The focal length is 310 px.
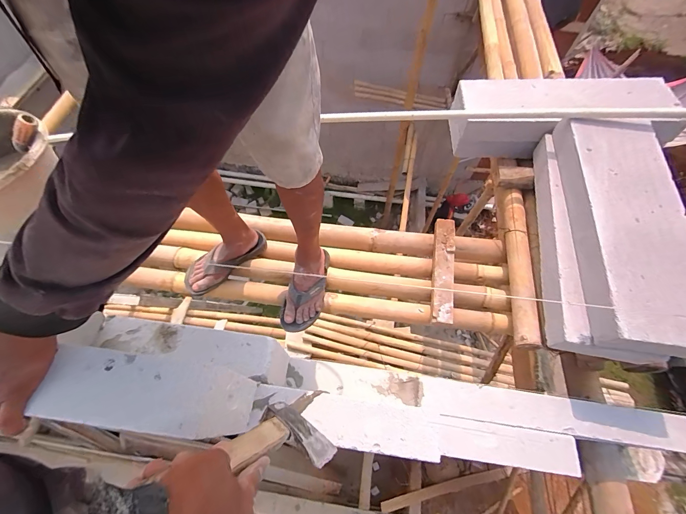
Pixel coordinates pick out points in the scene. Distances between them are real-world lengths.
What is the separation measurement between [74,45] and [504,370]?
2.429 meters

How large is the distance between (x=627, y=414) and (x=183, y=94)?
984 mm

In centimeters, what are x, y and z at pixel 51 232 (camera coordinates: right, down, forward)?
(-20.9, -1.8, 22.2)

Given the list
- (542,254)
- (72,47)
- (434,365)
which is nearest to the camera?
(72,47)

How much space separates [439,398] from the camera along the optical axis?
0.683 metres

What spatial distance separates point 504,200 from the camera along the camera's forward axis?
93.4cm

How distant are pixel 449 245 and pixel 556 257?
0.834 ft

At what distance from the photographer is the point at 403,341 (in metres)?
2.224

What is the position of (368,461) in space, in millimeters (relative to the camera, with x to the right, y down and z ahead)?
(174, 1408, 2130)

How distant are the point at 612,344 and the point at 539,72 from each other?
1123 millimetres

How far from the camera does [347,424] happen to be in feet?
1.608

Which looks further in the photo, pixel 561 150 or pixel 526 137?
pixel 526 137

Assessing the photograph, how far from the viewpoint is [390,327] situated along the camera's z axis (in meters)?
2.306

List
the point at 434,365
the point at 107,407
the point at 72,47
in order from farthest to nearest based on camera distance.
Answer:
the point at 434,365
the point at 72,47
the point at 107,407

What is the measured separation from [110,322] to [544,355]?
153.5 cm

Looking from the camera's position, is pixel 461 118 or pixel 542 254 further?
pixel 461 118

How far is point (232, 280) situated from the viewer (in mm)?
878

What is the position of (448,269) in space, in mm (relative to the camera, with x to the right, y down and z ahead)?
(289, 34, 851)

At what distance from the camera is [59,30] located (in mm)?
361

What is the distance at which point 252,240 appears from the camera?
919 millimetres

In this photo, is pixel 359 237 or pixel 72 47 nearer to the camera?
pixel 72 47

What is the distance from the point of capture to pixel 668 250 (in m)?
0.621

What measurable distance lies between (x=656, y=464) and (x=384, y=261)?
851mm
